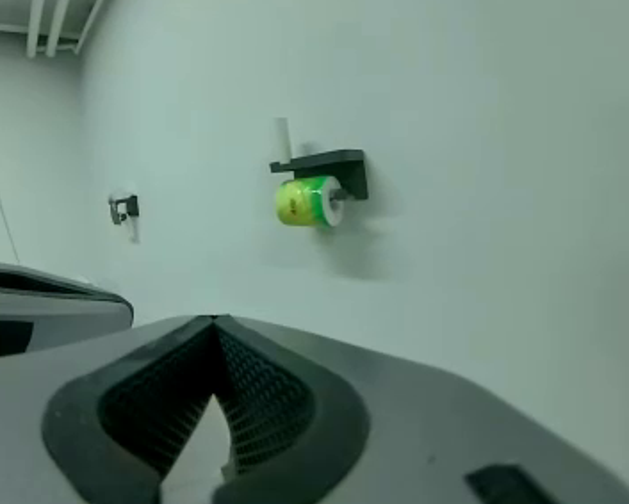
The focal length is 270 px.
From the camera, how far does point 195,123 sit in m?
0.76

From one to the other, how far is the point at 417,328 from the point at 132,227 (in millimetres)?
1380

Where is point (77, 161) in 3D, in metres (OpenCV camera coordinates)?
(-1.924, -0.679, 1.528)

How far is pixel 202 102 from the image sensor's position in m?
0.71

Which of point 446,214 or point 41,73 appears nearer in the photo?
point 446,214

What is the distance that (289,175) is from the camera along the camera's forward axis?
24.96 inches

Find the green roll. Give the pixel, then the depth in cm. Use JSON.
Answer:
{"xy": [303, 202], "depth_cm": 49.2}

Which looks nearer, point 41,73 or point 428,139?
point 428,139

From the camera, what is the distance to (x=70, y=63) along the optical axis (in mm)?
1278

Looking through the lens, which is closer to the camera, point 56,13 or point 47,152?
point 56,13

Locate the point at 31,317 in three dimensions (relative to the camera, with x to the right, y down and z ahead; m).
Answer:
(-0.122, 0.041, 0.080)

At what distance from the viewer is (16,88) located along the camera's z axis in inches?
37.73

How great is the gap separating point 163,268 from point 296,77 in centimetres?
101.5

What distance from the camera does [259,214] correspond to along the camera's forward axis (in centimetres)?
71.8

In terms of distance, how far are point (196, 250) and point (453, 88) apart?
89.5 centimetres

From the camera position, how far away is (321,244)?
25.31 inches

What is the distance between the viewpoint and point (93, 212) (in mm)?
1653

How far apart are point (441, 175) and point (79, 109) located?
2.62 meters
